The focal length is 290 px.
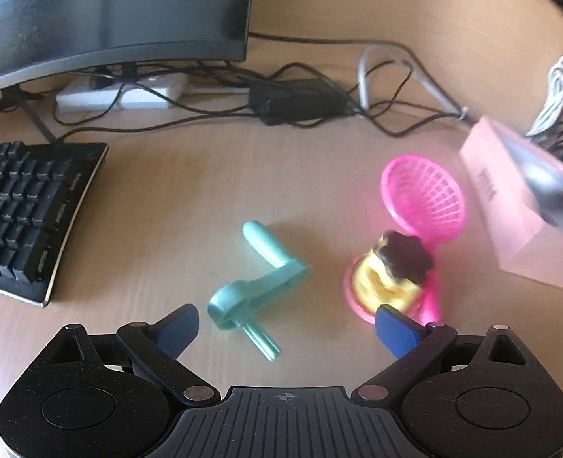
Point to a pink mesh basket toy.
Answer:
(423, 196)

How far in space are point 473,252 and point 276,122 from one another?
23.6 centimetres

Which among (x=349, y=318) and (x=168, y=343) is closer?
(x=168, y=343)

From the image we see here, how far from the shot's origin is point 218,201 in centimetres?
22.3

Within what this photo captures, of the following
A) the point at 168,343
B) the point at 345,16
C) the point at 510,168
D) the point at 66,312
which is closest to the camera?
the point at 168,343

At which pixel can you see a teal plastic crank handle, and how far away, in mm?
[259,287], 157 mm

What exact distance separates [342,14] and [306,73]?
9.3cm

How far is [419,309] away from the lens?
177 millimetres

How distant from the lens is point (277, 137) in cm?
28.8

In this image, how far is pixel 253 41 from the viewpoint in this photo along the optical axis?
1.036ft

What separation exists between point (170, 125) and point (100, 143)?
0.320 feet

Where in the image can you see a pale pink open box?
(522, 212)

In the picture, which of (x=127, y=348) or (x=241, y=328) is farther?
(x=241, y=328)

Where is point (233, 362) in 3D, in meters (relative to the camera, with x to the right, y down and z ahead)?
(-0.027, 0.074, 0.150)

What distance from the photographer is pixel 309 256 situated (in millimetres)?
202

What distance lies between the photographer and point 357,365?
6.15 inches

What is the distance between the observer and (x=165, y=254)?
0.613 ft

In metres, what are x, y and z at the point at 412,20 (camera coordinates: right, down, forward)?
(0.163, -0.263, 0.274)

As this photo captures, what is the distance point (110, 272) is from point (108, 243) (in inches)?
0.96

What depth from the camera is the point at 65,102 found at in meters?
0.278
